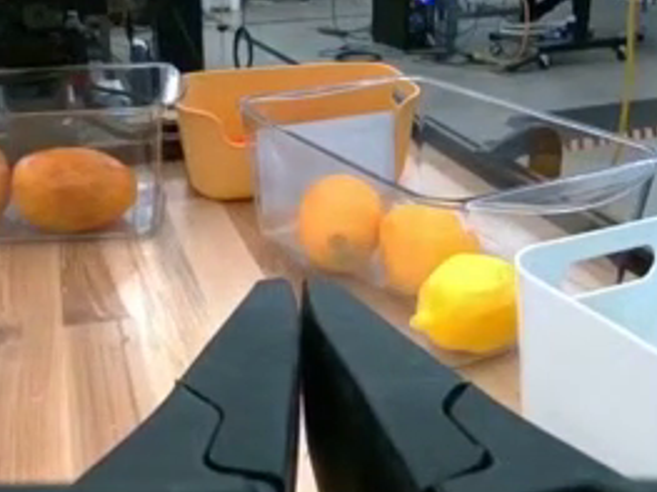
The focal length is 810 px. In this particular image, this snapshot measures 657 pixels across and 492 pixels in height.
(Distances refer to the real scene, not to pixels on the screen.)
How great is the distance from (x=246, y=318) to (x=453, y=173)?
2.092ft

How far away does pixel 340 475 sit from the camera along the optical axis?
85 mm

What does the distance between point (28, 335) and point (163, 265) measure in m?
0.115

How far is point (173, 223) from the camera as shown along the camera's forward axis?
0.608 meters

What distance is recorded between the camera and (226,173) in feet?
2.122

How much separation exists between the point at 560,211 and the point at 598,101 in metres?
4.089

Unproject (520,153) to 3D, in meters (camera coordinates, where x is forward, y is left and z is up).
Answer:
(0.688, -0.154, 0.077)

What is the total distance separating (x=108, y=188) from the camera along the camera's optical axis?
22.72 inches

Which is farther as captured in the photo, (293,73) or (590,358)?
(293,73)

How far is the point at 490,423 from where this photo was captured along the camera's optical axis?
7.1 cm

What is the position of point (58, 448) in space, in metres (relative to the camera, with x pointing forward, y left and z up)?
(0.369, 0.125, -0.093)

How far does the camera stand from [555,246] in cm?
39.2

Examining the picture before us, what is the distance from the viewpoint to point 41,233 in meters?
0.580

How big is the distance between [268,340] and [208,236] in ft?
1.678

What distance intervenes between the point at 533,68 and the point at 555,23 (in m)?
0.455

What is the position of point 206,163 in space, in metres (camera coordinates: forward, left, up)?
(0.646, 0.099, 0.067)

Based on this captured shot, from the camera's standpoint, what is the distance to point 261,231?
1.970ft

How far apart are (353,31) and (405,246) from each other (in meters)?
4.589

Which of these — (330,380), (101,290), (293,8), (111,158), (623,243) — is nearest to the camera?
(330,380)

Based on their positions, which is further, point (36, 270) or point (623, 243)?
point (36, 270)

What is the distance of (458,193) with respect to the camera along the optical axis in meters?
0.677

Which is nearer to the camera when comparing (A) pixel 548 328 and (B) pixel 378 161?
(A) pixel 548 328

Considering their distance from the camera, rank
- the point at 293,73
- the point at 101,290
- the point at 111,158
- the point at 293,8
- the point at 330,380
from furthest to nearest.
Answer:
the point at 293,8
the point at 293,73
the point at 111,158
the point at 101,290
the point at 330,380
